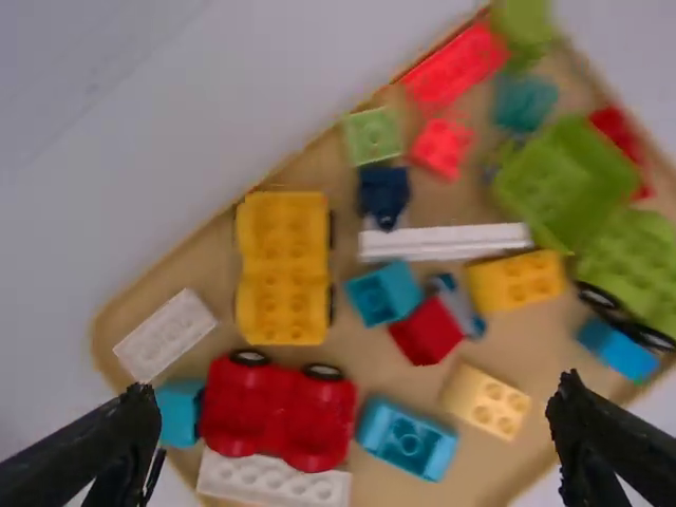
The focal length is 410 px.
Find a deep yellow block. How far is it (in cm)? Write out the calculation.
Pixel: (515, 279)
Edges: (470, 292), (564, 272)
Apparent size = sqrt((564 - 470)^2 + (292 - 272)^2) = 96 px
Real size: about 6.2 cm
Distance = focal length * real size / apparent size = 410 * 6.2 / 96 = 26.5 cm
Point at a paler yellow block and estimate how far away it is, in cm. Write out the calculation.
Pixel: (485, 401)
Edges: (448, 383), (522, 421)
Apparent size = sqrt((522 - 448)^2 + (421 - 383)^2) = 83 px
Real size: about 5.3 cm
Distance = focal length * real size / apparent size = 410 * 5.3 / 83 = 26.2 cm
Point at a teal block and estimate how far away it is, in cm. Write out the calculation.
Pixel: (408, 438)
Edges: (360, 417), (451, 460)
Apparent size = sqrt((451 - 360)^2 + (460 - 417)^2) = 101 px
Real size: about 6.4 cm
Distance = focal length * real size / apparent size = 410 * 6.4 / 101 = 26.0 cm
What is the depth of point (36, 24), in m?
0.29
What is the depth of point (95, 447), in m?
0.07
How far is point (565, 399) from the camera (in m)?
0.09
